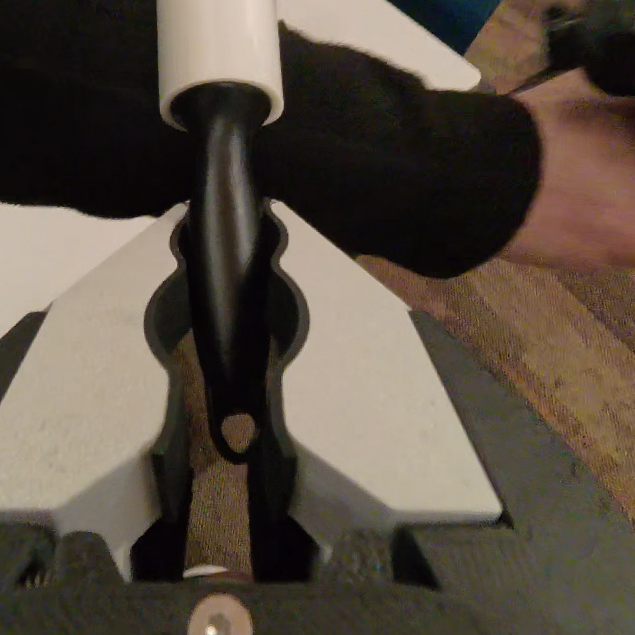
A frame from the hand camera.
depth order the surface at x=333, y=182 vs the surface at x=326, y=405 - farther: the surface at x=333, y=182
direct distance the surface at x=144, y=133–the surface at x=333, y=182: 6.7 centimeters
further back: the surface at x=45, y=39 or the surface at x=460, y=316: the surface at x=460, y=316
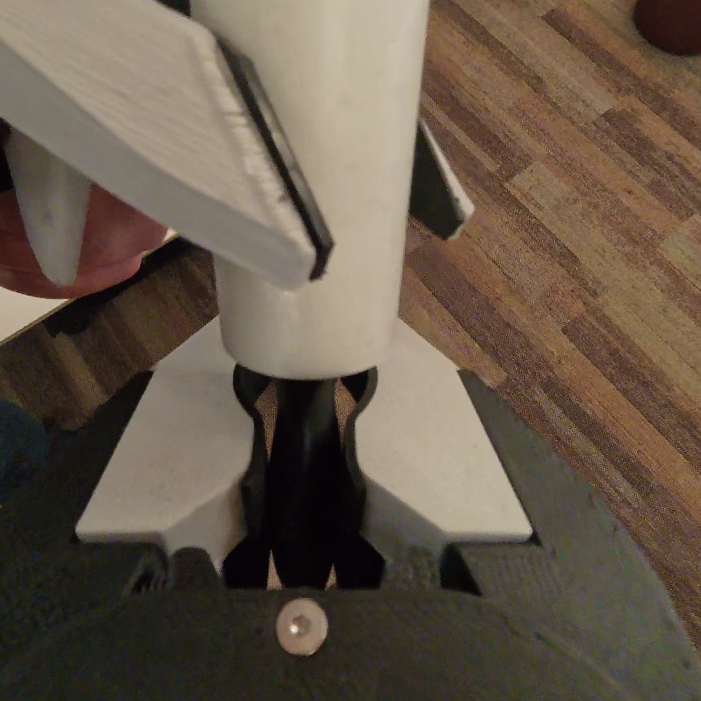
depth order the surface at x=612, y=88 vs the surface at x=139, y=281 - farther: the surface at x=612, y=88
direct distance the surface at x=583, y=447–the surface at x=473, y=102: 131.0 centimeters
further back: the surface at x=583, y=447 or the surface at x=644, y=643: the surface at x=583, y=447
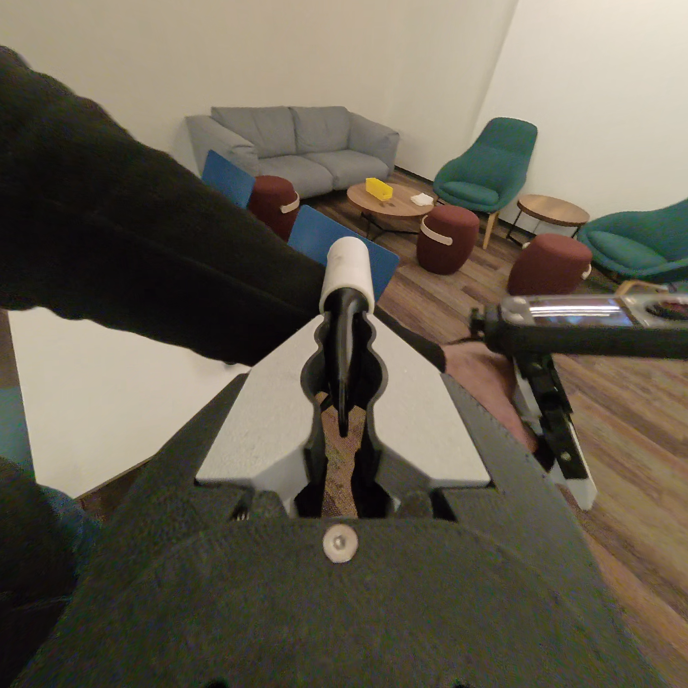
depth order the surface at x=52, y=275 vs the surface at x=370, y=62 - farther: the surface at x=370, y=62
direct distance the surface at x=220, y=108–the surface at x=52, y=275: 345.4 centimeters
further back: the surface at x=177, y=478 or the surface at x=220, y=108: the surface at x=220, y=108
